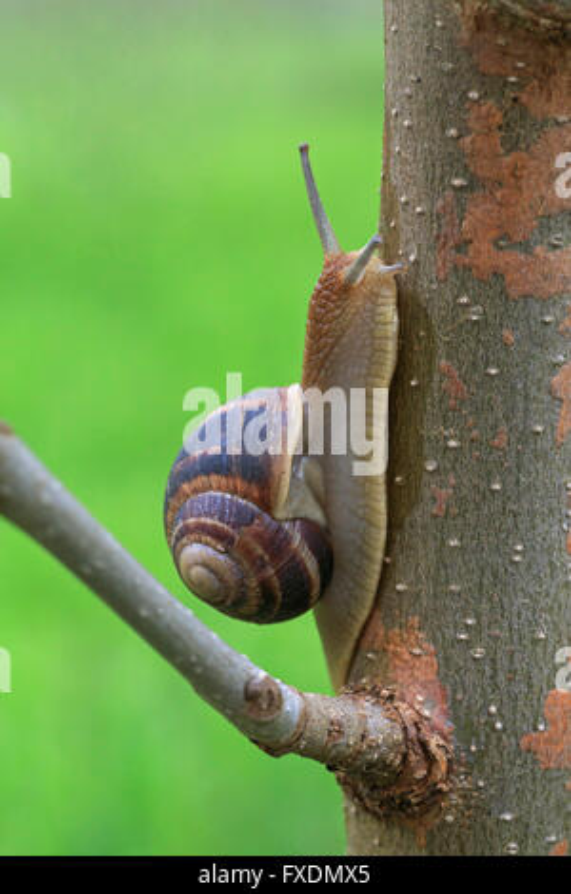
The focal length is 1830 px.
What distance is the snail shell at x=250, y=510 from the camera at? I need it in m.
Roughly 0.275 m
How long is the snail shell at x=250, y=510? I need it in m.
Roughly 0.034 m
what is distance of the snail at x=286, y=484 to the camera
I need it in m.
Roughly 0.275 m
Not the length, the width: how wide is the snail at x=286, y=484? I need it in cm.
Roughly 3.1 cm
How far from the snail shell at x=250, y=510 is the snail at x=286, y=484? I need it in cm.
Roughly 0.7 cm
